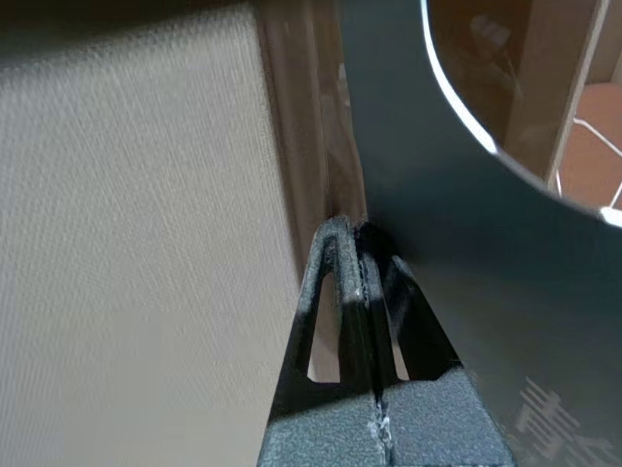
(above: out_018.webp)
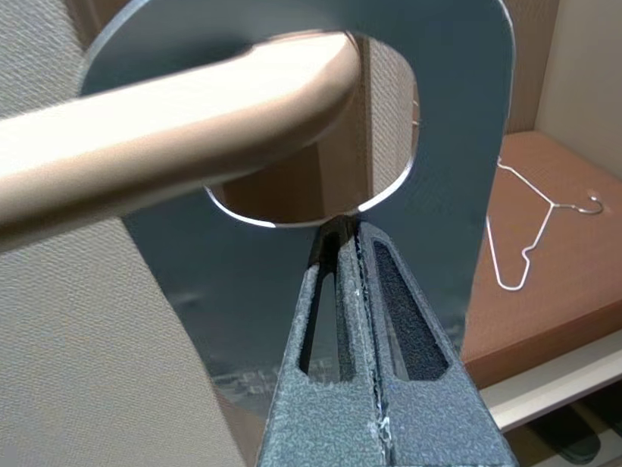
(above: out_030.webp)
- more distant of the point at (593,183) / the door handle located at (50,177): the point at (593,183)
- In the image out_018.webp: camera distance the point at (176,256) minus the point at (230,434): -7.6 cm
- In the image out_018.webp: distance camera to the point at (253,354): 19.2 cm
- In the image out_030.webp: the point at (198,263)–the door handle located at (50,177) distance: 6.3 cm
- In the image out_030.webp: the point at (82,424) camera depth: 21.7 cm
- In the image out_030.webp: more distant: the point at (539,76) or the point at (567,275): the point at (539,76)
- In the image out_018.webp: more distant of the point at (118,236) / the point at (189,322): the point at (189,322)
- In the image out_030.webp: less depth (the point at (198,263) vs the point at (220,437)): the point at (198,263)
